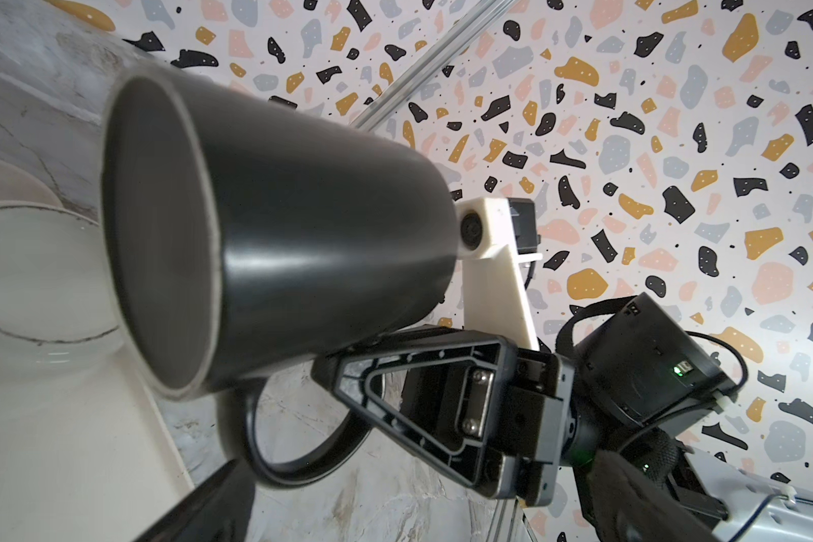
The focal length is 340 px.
Suppose the lens faces north horizontally: is the black mug seen at (280, 225) more to the west or east of the image centre?
West.
Moving the black mug seen at (280, 225) which way, right or left, would make it more off-centre in the picture?
Left.
If the camera may only move in a straight line, which of the handle seen at (320, 457) or the black mug seen at (280, 225) is the shorter trip to bump?
The black mug.
In a camera coordinate system whose z axis points into the scene, would the black mug seen at (280, 225) sit at a higher z than the handle seen at (320, 457)?
No.
